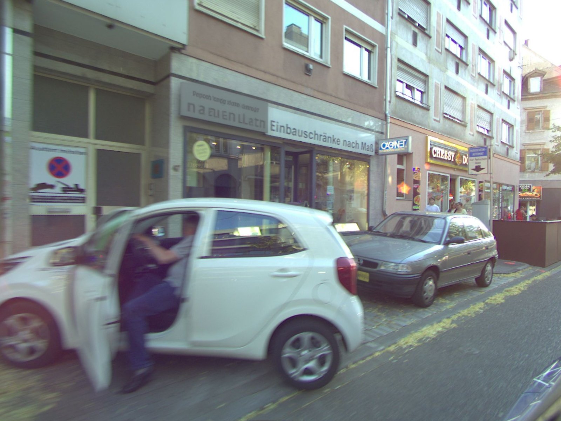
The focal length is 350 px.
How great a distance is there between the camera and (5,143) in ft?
15.9

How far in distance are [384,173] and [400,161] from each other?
2398 mm

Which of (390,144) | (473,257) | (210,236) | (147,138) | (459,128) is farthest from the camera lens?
(459,128)

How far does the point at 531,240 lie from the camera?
33.0 feet

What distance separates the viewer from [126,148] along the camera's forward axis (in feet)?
23.4

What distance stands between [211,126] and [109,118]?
2043 mm

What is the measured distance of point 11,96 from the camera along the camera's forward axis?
16.2 ft

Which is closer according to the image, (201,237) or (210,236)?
(201,237)

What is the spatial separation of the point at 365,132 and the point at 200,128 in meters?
5.79

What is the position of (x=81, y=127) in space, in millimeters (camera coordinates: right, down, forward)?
(-3853, -1539, 6558)

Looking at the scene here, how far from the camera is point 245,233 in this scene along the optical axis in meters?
3.52

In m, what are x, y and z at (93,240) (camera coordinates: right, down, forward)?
(-1.64, 0.25, 2.97)

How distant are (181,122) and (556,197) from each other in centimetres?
3882

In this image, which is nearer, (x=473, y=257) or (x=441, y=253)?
(x=441, y=253)

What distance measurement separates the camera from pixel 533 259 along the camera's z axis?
1001 cm

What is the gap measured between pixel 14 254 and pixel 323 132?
7824 mm

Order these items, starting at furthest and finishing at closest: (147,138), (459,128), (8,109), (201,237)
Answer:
(459,128)
(147,138)
(8,109)
(201,237)

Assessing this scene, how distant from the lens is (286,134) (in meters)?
8.59

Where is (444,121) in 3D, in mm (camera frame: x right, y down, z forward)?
(7018, -3702, 15294)

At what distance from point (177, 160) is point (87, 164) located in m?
1.72

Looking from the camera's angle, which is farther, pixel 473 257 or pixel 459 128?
pixel 459 128

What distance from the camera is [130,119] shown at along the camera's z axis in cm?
723

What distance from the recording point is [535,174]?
34524 millimetres
